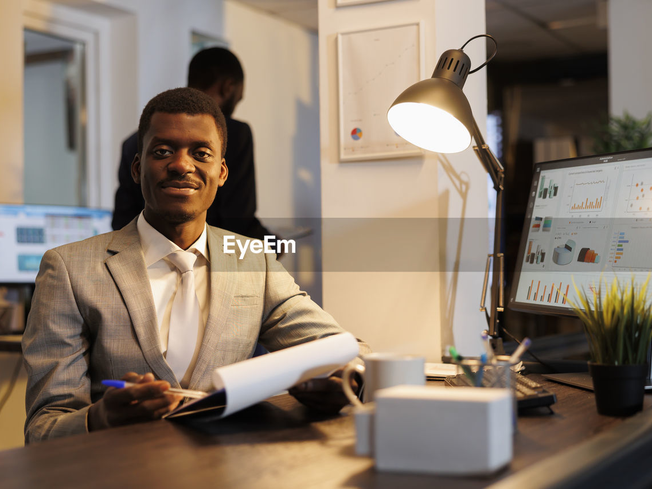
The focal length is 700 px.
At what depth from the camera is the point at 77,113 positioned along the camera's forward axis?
3904 mm

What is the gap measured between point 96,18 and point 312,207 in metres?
1.92

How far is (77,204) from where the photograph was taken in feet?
12.8

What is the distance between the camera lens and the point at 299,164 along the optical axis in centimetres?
488

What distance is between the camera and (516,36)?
569 centimetres

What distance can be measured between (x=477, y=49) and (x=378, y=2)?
38 centimetres

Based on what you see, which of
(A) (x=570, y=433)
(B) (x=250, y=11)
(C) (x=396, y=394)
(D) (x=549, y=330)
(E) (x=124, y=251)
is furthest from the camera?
(D) (x=549, y=330)

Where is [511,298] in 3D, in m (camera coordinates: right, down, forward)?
(0.47, 0.14, 1.77)

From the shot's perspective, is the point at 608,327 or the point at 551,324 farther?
the point at 551,324

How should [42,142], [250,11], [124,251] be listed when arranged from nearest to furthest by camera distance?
1. [124,251]
2. [42,142]
3. [250,11]

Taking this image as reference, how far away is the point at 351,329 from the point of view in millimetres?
2158

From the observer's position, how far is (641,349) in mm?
1144

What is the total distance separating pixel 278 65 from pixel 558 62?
3165 millimetres

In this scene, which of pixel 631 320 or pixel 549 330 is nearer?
pixel 631 320

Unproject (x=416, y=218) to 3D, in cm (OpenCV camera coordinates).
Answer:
(27, -8, 206)

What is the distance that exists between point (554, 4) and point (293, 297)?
413 cm

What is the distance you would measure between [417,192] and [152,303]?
38.6 inches

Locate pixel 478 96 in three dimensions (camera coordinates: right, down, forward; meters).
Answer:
(0.48, -0.47, 2.21)

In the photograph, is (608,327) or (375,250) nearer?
(608,327)

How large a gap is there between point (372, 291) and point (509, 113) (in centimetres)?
537

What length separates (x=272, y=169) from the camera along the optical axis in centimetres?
462

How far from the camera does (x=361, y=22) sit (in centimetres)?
214

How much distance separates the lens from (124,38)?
391 centimetres
